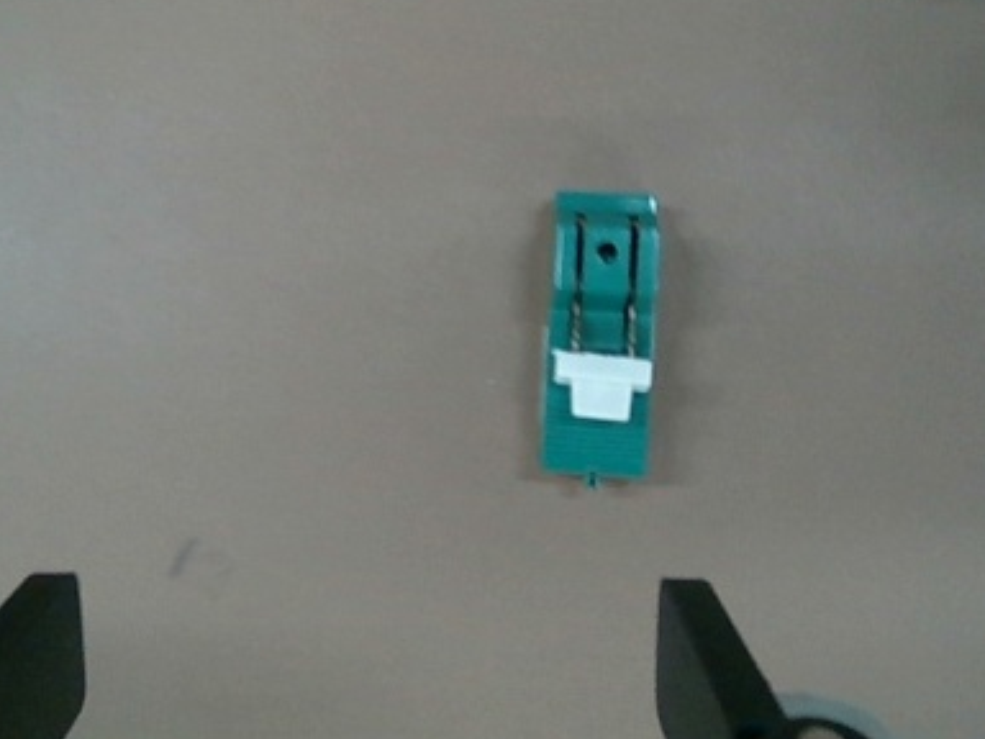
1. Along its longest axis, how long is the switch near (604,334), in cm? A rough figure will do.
12 centimeters
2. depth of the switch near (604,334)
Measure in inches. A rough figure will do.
16 inches
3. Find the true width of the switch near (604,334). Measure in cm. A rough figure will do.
4 centimeters
